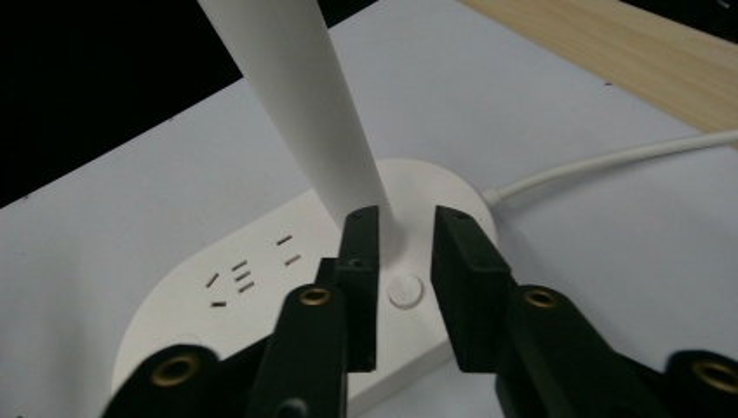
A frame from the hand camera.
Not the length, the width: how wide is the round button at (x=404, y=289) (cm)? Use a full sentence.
To grasp the round button at (x=404, y=289), the gripper must open about 1.4 centimeters.
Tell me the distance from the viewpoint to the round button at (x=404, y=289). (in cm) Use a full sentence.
The photo places the round button at (x=404, y=289) at a depth of 15.4 centimeters.
